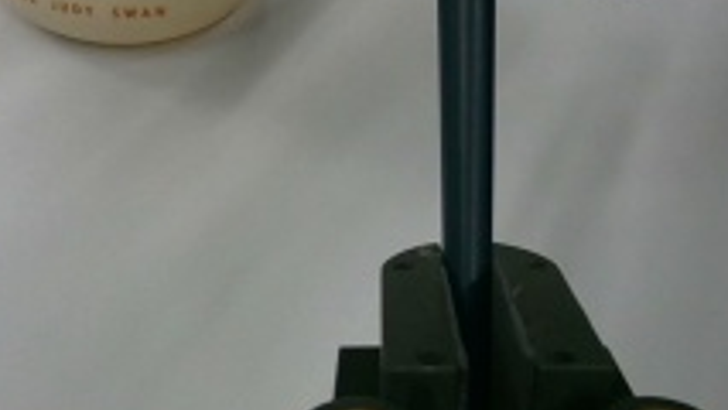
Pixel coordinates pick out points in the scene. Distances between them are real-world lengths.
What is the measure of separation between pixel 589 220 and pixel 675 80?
3.52 inches

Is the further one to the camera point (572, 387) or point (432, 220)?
point (432, 220)

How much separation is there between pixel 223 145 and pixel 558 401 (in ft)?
0.654

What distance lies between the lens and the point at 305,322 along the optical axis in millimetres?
210

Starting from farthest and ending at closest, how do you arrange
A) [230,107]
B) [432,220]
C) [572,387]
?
1. [230,107]
2. [432,220]
3. [572,387]

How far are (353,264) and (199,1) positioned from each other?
109 mm

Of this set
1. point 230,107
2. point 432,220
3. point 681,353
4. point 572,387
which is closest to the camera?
point 572,387

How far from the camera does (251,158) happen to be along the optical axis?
24.8cm

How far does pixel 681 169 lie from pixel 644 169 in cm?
1.5

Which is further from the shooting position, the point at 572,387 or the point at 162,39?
the point at 162,39

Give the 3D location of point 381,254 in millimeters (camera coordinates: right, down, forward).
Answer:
(6, 15, 228)

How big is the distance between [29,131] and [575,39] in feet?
0.681

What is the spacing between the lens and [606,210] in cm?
24.8

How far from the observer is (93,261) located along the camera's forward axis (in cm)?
21.8

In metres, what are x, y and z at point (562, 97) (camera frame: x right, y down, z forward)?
(0.076, -0.041, 0.281)

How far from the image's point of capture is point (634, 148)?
267 millimetres

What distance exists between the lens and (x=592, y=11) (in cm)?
31.7

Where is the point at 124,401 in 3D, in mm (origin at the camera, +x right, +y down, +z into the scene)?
(-61, 51, 191)

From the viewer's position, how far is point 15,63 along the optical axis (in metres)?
0.268

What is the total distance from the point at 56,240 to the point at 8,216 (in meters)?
0.017

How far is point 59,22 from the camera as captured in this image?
26.0 cm

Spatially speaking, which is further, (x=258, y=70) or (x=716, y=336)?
(x=258, y=70)

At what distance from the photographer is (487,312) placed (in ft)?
0.297
